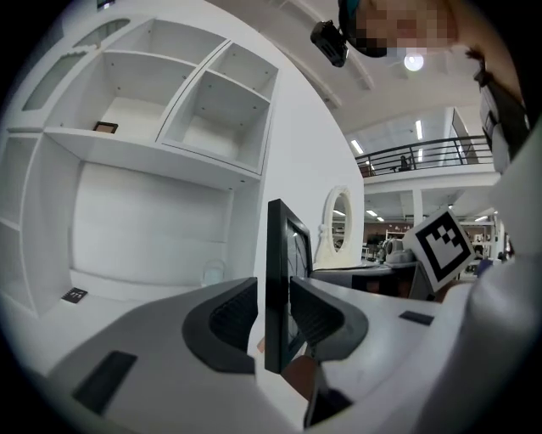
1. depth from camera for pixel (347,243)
Close to 118.2cm.
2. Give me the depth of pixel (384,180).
Maybe 259.3cm.
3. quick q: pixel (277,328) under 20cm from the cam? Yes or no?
Yes.
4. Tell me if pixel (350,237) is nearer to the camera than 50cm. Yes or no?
No.
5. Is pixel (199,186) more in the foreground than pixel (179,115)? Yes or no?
No.
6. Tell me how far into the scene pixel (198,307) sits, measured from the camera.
5.3cm, roughly.
